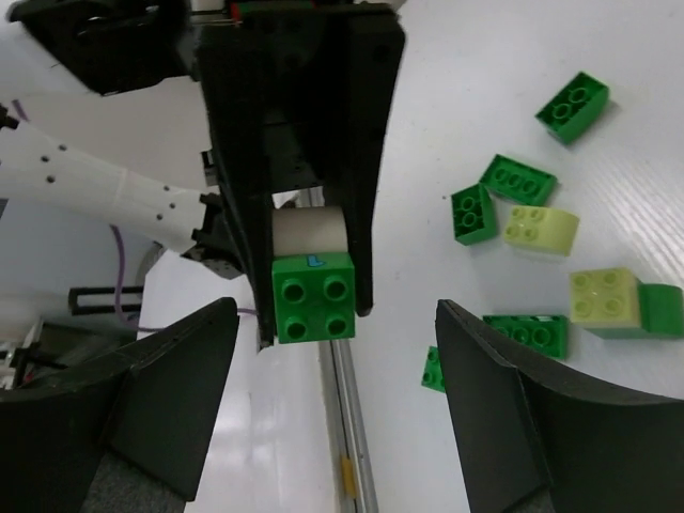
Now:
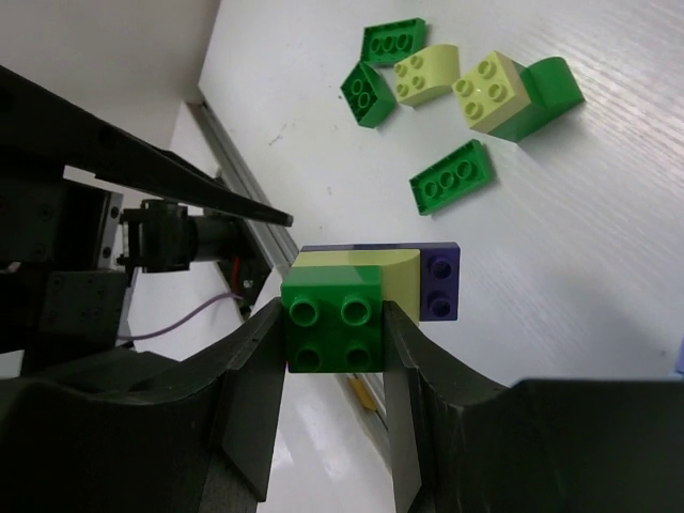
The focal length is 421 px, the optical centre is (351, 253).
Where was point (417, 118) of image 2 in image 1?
[513, 259]
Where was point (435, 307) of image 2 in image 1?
moved
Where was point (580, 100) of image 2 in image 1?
[681, 337]
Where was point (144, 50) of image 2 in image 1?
hidden
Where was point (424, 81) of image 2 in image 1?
[537, 236]
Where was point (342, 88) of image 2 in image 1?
[452, 196]
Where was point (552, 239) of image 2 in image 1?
hidden
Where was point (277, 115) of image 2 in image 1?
hidden
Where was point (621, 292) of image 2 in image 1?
out of view
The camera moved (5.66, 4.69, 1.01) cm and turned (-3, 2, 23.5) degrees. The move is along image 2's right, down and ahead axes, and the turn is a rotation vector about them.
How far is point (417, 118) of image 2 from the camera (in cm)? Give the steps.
In image 1: (513, 259)
Lens distortion: small
With the camera's turn undone = (513, 259) rotated by (3, -2, -23.5) degrees = (482, 176)
Parallax in x = 482 - 417 = 65 px
Pixels from centre = 482 - 351 = 131 px
Depth = (focal length * move right - pixels from centre * move ahead) / parallax = (421 * 5.66 - 131 * 1.01) / 65 = (2382.86 - 132.31) / 65 = 2250.55 / 65 = 34.6 cm
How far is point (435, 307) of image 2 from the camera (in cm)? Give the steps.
In image 1: it moved, so can't triangulate
Depth by eye: about 16.9 cm
